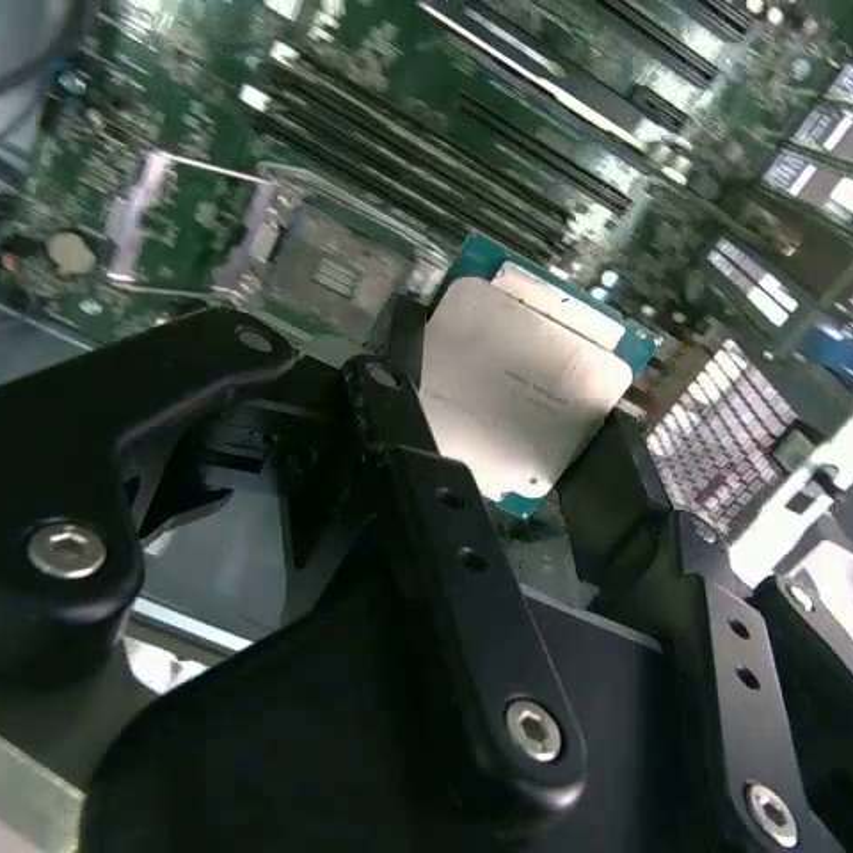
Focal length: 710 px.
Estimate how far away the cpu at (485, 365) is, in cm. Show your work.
Physical size ≈ 4.4 cm
Opposite edges: (424, 327), (594, 434)
Apparent size = √((594 − 424)² + (434 − 327)²) = 201 px
Depth = focal length × physical size ÷ apparent size = 710 × 4.4 ÷ 201 = 15.5 cm
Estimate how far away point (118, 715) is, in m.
0.061
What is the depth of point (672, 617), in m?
0.101
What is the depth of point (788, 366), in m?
0.249
